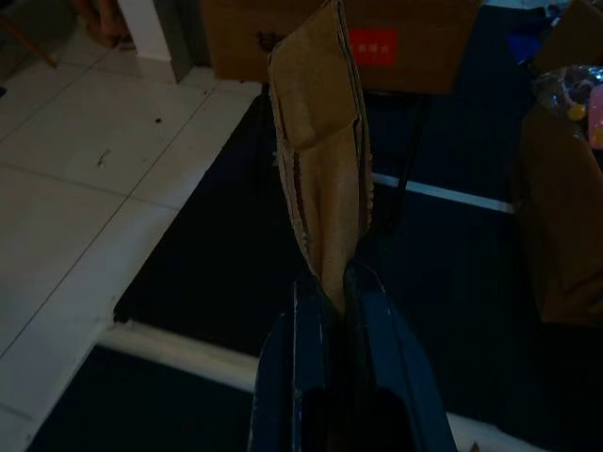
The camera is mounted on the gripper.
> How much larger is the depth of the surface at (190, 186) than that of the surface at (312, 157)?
99.3 centimetres
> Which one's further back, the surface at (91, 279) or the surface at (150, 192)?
the surface at (150, 192)
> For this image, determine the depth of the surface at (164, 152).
119.9 centimetres
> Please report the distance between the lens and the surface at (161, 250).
97.0 centimetres
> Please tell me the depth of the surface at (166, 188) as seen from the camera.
110.2 centimetres
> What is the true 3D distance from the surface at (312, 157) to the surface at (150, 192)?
107.7 centimetres
